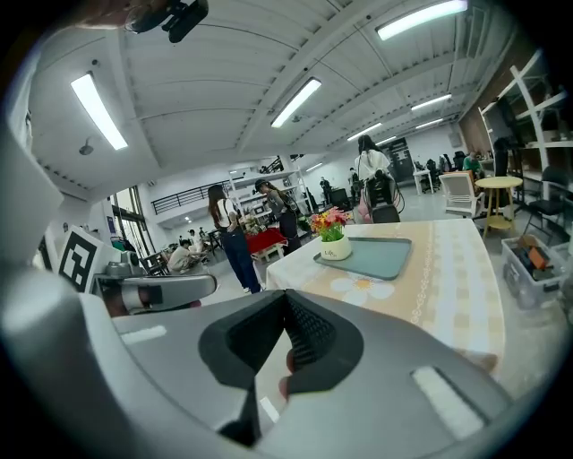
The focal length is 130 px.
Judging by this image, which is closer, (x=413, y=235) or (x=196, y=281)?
(x=196, y=281)

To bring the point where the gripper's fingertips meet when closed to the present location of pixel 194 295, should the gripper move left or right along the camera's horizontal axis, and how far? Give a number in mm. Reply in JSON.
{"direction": "left", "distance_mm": 93}

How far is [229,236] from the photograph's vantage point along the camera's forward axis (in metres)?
1.613

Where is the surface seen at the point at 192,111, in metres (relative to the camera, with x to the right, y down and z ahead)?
(-1.468, -1.710, 1.446)

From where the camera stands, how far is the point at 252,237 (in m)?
1.947

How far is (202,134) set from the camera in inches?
82.74

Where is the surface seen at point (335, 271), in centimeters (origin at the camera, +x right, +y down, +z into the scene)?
(16.5, 16.7, 44.2)

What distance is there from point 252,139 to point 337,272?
12.177 ft

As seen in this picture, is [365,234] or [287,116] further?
[287,116]

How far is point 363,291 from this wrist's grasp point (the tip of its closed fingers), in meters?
0.309

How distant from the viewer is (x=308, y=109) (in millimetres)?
2464

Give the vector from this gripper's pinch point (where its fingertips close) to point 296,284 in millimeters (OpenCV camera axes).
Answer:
(38, 161, 339)

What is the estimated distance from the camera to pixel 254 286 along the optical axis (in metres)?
1.695

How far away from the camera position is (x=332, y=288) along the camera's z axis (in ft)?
1.192

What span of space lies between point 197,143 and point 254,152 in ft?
5.230

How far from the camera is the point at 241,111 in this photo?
194.4 cm

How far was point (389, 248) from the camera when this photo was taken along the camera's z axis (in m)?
0.431

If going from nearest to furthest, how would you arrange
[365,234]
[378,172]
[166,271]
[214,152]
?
[365,234], [378,172], [214,152], [166,271]

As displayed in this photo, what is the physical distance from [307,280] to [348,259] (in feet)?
0.569

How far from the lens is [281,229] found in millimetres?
2030

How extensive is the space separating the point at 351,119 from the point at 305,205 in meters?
3.038

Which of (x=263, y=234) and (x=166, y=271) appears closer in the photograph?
(x=263, y=234)

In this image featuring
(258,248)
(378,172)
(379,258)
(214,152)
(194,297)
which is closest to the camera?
(194,297)

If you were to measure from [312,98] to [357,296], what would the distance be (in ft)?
10.545

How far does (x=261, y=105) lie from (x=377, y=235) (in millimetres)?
2577

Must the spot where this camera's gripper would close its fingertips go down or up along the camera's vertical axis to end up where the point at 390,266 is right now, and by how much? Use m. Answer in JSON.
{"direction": "down", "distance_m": 0.077}

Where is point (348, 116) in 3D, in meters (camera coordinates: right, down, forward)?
(1.706, -3.008, 3.015)
